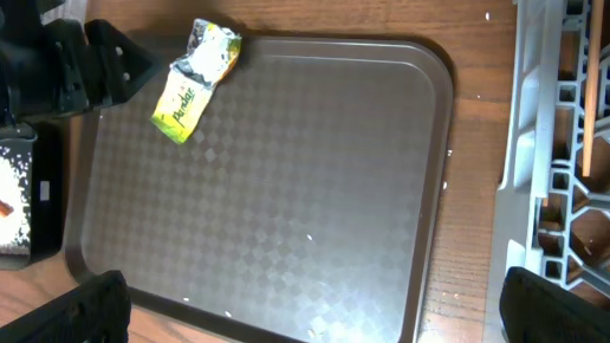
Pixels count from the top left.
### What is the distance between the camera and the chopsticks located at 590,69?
From where the picture was taken, the chopsticks located at 590,69 is about 0.277 m away.

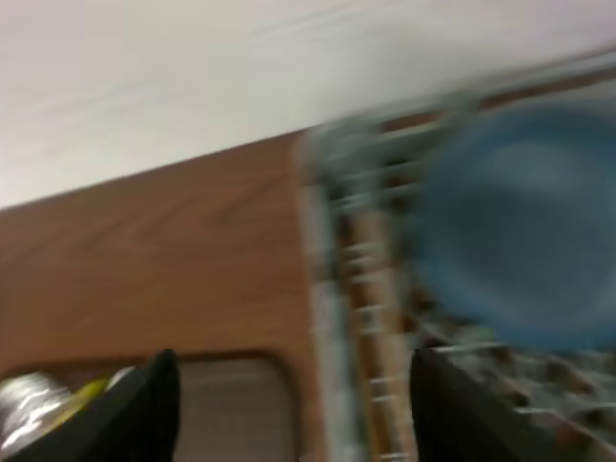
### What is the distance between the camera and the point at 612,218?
From where the picture was taken, the point at 612,218 is about 0.277 m away.

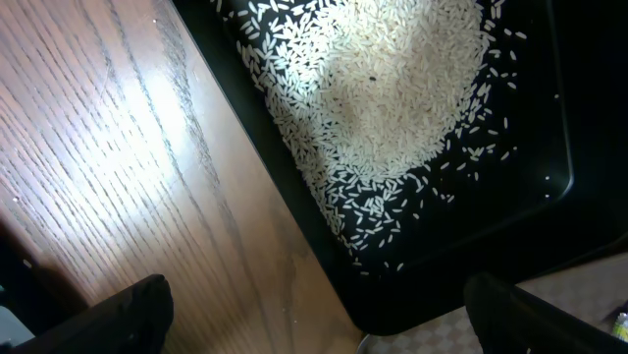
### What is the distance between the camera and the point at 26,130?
From where the picture was taken, the point at 26,130 is about 0.173 m away.

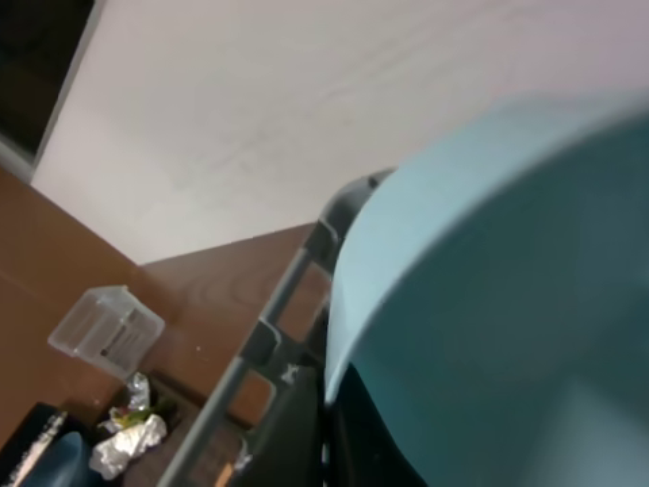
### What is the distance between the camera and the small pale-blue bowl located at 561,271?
From where the picture was taken, the small pale-blue bowl located at 561,271 is about 0.133 m away.

